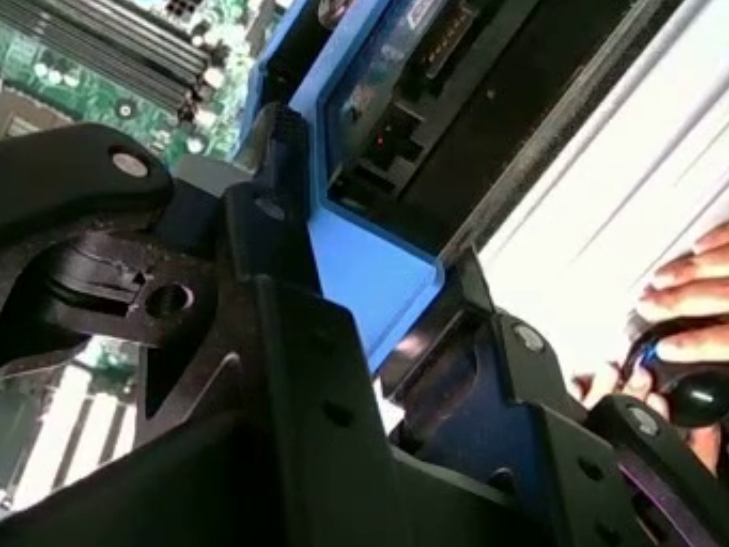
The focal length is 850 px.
distance from camera to the point at (63, 120):
41.3cm.
distance to the point at (313, 112) minus distance to the point at (723, 494):
3.8cm.
viewer distance to the point at (430, 229):
14.0cm.
range offset the point at (16, 1) behind the point at (332, 266):
24.0cm.
the point at (490, 306) depth from viewpoint:
13.8cm.
